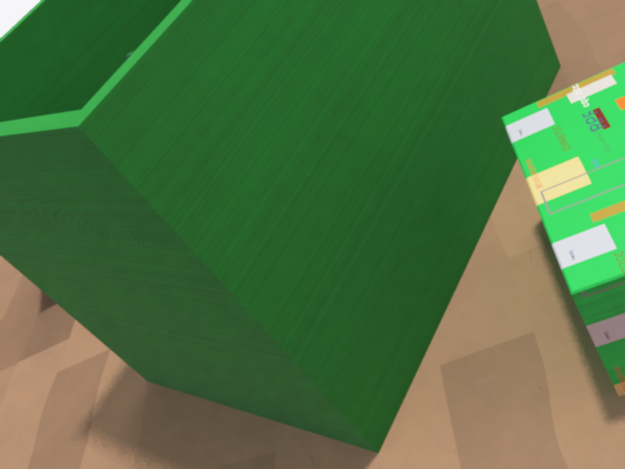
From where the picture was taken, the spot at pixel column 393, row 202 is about 35.5 cm away.
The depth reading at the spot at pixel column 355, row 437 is 35.2 cm.
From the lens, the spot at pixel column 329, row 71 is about 31.5 cm away.
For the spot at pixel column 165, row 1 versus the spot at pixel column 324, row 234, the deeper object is the spot at pixel column 165, row 1.
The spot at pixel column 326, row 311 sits 32.0 cm from the camera.
